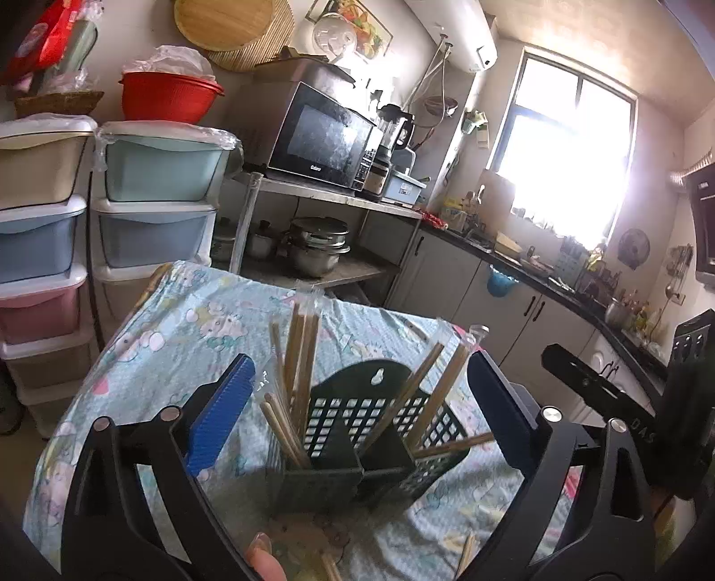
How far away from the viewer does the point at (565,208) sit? About 158.3 centimetres.
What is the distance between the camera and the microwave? About 74.4 centimetres.
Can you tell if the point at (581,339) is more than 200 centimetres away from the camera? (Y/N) N.
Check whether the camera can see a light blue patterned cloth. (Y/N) Y.
